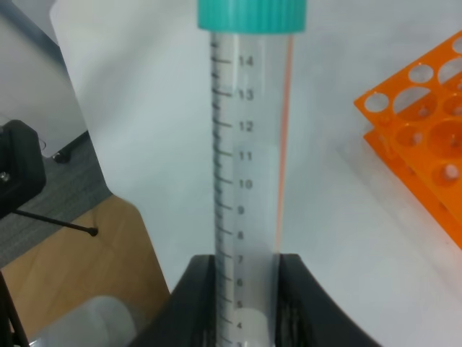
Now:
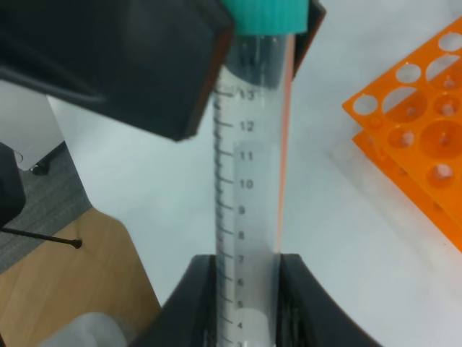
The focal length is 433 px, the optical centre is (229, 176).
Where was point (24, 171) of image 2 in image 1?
[46, 158]
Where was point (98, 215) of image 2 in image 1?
[115, 205]
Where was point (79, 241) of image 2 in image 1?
[95, 229]
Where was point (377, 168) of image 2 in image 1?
[386, 167]
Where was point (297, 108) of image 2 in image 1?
[311, 105]
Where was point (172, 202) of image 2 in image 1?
[184, 190]
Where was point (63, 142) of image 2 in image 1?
[85, 132]
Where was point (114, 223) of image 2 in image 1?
[130, 214]
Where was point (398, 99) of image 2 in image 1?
[411, 100]
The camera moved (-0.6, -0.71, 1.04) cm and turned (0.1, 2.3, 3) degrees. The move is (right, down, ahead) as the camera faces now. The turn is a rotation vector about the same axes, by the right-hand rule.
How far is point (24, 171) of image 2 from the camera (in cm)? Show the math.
In image 1: (46, 158)
Lens distortion: small
With the camera's turn undone = (46, 158) rotated by (-0.1, -2.3, -3) degrees = (24, 169)
Disparity in y = 169 − 171 = -2 px, too small to triangulate
Estimated depth ≈ 156.5 cm
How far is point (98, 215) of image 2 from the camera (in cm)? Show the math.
In image 1: (115, 205)
Lens distortion: small
With the camera's turn undone = (115, 205) rotated by (-0.1, -2.3, -3) degrees = (98, 213)
Disparity in y = 213 − 215 = -2 px, too small to triangulate
Estimated depth ≈ 131.4 cm
